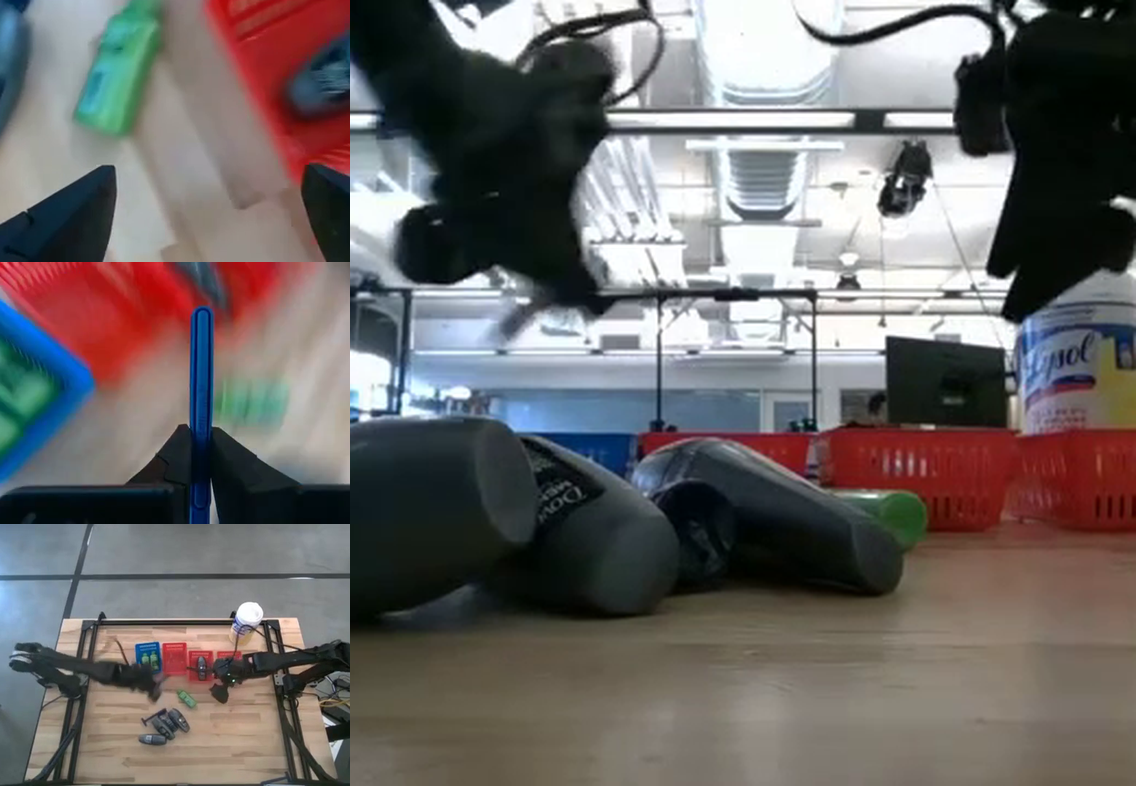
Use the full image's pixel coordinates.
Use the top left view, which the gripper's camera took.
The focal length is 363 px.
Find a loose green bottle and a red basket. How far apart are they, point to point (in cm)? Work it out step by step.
Loose green bottle: at (118, 81), depth: about 22.7 cm
Red basket: at (275, 2), depth: about 21.7 cm
Offset across the image: about 10.7 cm
Depth offset = 22.7 - 21.7 = 1.0 cm
Total distance = sqrt(offset across the image^2 + depth offset^2) = sqrt(10.7^2 + 1.0^2) = 10.7 cm
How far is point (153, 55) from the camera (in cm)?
24.1
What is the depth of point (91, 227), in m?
0.084
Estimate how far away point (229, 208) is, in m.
0.227
